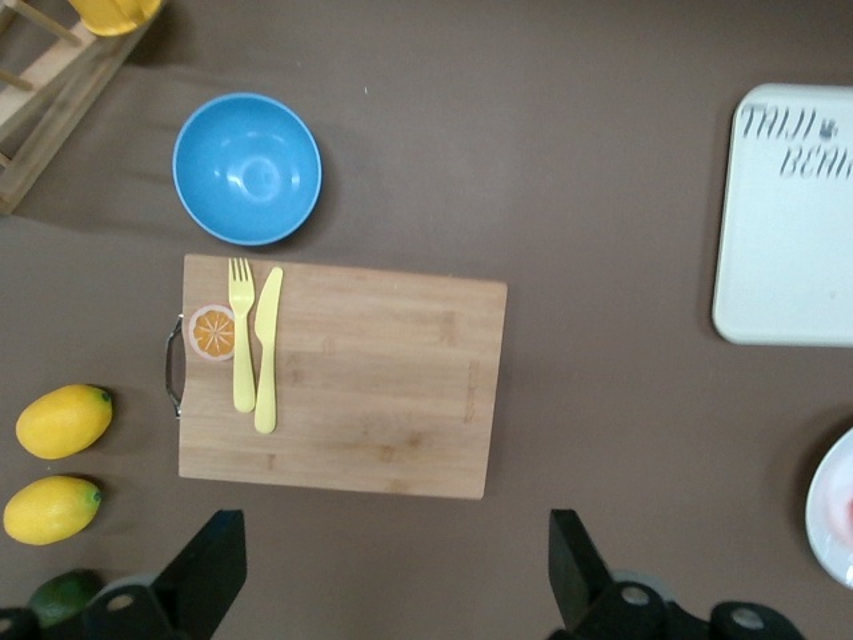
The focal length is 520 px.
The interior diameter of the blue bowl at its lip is 12.5 centimetres.
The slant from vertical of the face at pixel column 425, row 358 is 89°.
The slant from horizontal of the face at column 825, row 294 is 0°.
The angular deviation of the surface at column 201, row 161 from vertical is 40°.
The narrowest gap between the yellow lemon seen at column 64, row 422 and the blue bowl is 19.7 centimetres.
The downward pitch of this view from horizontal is 83°.
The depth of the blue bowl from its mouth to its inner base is 4.0 centimetres.
